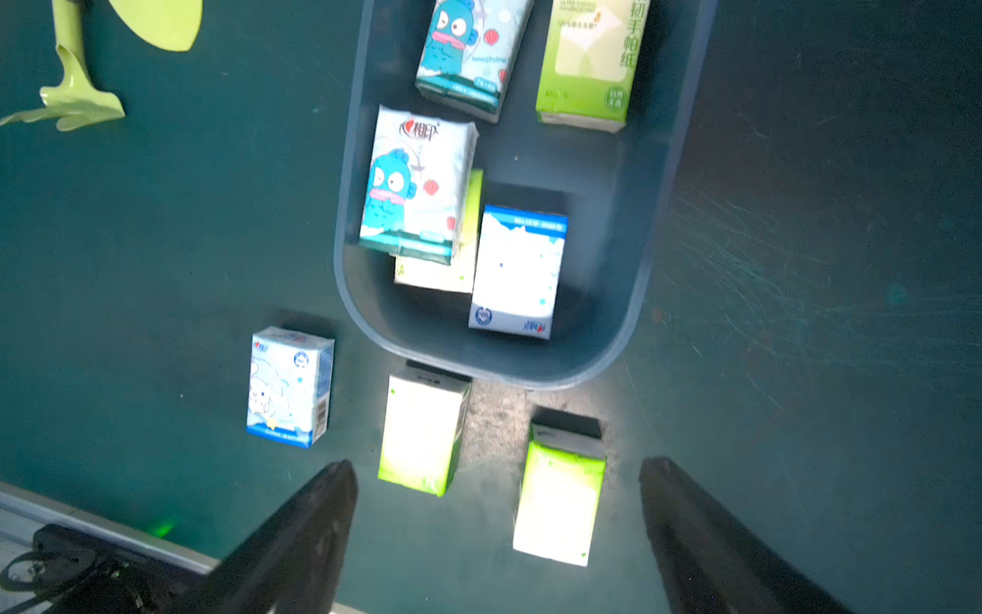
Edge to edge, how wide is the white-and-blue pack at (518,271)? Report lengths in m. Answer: About 0.053 m across.
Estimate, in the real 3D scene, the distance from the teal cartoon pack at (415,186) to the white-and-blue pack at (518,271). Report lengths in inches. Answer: Roughly 3.1 in in a straight line.
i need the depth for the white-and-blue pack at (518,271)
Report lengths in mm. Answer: Its depth is about 218 mm.
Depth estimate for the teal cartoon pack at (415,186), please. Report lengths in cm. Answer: Looks like 19.0 cm.
